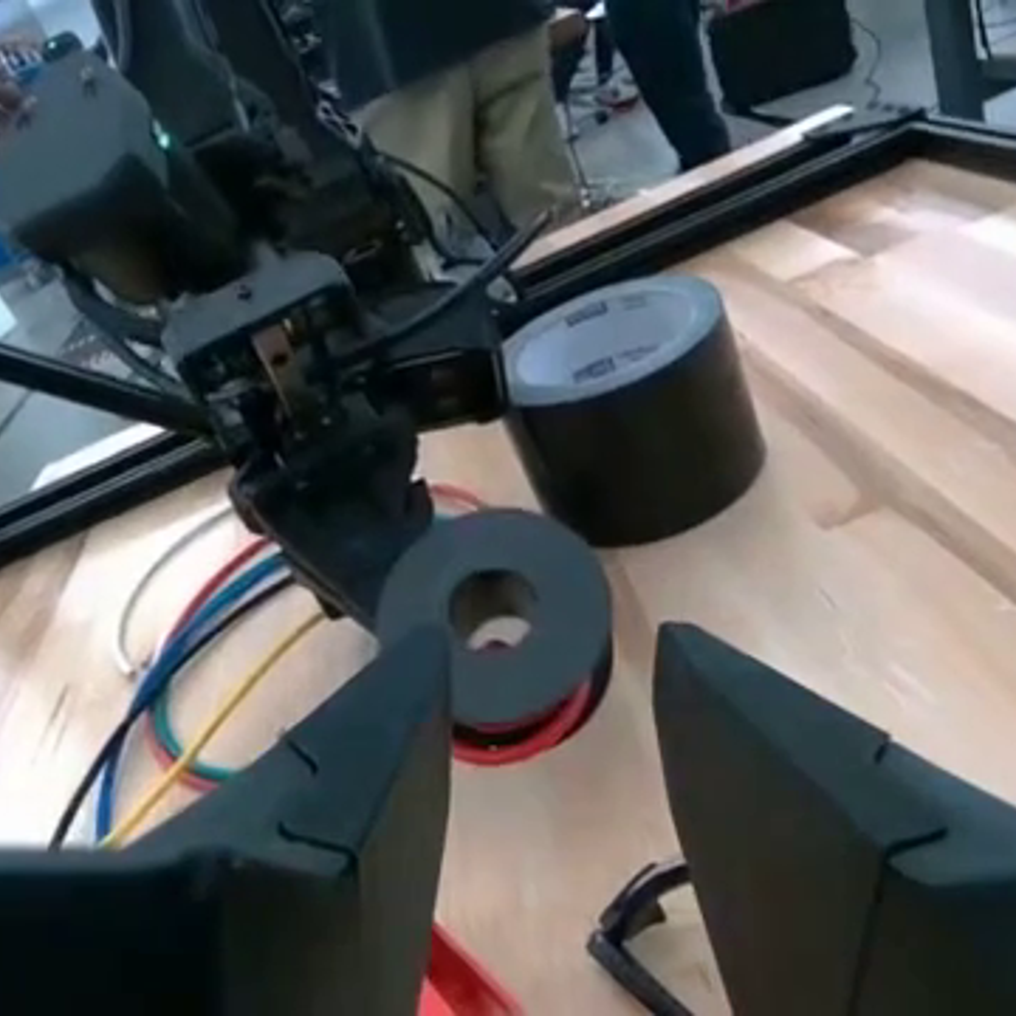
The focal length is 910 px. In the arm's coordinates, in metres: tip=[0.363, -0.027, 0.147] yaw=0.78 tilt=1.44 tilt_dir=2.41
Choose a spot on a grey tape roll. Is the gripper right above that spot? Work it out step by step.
Grey tape roll: at (636, 436)
Spot straight below the gripper: below the image
Offset right in the image ≈ 0.015 m
Offset up in the image ≈ 0.245 m
Image right, in the arm's axes = (cos(yaw), sin(yaw)) = (cos(0.78), sin(0.78)) = (0.711, 0.703)
Image up, in the arm's axes = (-sin(yaw), cos(yaw)) = (-0.703, 0.711)
Move = offset right × image right + offset up × image up = 0.015 × (0.711, 0.703) + 0.245 × (-0.703, 0.711) = (-0.162, 0.185) m
Target = tip + move = (0.363, -0.027) + (-0.162, 0.185) = (0.201, 0.158) m
Distance to move = √((-0.162)² + 0.185²) = 0.246 m
Lined up (within 0.02 m)? 0.246 ≥ 0.02, so no
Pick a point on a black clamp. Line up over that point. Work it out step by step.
Black clamp: at (630, 915)
Spot straight below the gripper: below the image
Offset right in the image ≈ -0.028 m
Offset up in the image ≈ 0.070 m
Image right, in the arm's axes = (cos(yaw), sin(yaw)) = (cos(0.78), sin(0.78)) = (0.711, 0.703)
Image up, in the arm's axes = (-sin(yaw), cos(yaw)) = (-0.703, 0.711)
Move = offset right × image right + offset up × image up = -0.028 × (0.711, 0.703) + 0.070 × (-0.703, 0.711) = (-0.069, 0.030) m
Target = tip + move = (0.363, -0.027) + (-0.069, 0.030) = (0.294, 0.003) m
Distance to move = √((-0.069)² + 0.030²) = 0.075 m
Already lined up (within 0.02 m)? 0.075 ≥ 0.02, so no
